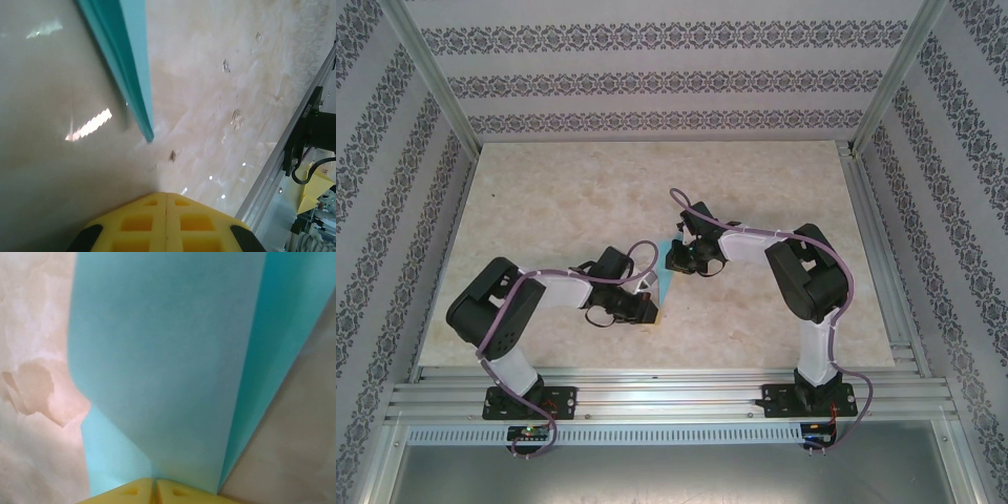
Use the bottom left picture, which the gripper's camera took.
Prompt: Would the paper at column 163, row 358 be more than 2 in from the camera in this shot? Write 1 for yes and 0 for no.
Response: 1

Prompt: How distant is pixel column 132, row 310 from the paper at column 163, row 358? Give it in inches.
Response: 0.7 in

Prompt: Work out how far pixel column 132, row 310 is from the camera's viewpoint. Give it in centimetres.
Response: 8.0 cm

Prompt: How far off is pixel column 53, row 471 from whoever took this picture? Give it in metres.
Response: 0.125 m

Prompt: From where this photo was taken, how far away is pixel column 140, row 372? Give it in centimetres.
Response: 8.4 cm

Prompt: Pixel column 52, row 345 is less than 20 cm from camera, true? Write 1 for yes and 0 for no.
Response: 1

